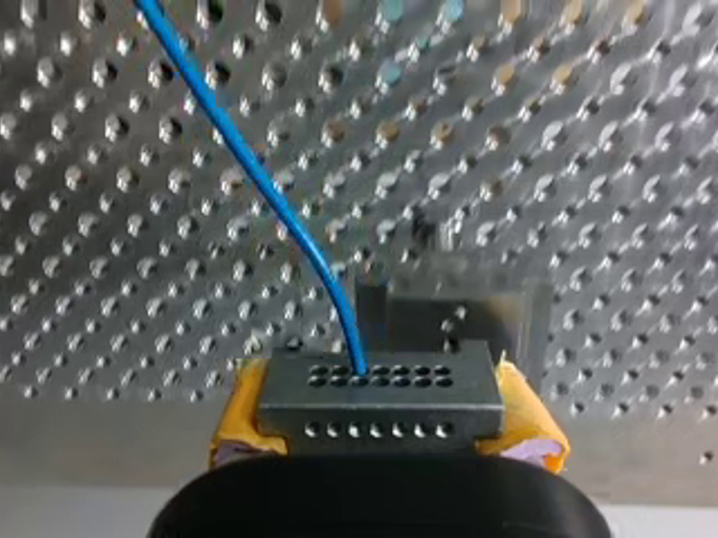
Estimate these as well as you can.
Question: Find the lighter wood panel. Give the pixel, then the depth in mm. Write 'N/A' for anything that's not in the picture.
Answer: N/A

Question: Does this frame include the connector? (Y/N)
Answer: Y

